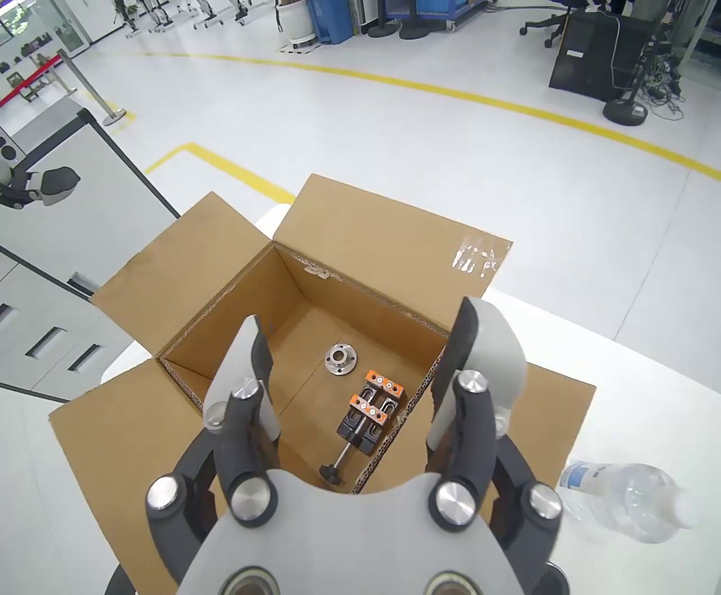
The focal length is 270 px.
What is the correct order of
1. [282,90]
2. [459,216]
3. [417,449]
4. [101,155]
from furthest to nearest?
1. [282,90]
2. [459,216]
3. [101,155]
4. [417,449]

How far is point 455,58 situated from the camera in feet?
7.10

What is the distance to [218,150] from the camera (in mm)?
1998

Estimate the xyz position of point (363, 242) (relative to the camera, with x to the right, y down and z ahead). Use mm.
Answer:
(14, -79, 359)

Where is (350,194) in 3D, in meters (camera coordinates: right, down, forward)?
(-0.004, -0.158, 0.390)

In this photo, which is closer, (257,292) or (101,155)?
(257,292)

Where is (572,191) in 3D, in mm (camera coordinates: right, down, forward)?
(1127, -584, 1326)

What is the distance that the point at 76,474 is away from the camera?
243mm

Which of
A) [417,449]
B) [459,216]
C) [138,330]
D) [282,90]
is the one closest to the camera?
[417,449]

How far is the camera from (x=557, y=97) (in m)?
1.70

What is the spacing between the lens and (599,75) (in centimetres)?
152.8

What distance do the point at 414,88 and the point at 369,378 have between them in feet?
8.08

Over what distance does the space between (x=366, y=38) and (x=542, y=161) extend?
2.52 m

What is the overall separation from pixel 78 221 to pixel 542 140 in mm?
2157

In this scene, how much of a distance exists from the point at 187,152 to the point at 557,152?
8.351ft

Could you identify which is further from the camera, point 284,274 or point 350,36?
point 350,36

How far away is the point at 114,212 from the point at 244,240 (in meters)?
0.56

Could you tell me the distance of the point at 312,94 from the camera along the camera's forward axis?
2207mm

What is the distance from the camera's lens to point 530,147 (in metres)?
1.51

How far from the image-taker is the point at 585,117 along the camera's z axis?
156.8 centimetres

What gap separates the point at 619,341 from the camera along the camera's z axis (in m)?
0.96

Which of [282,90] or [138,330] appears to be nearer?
[138,330]

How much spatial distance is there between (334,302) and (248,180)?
168.3 cm
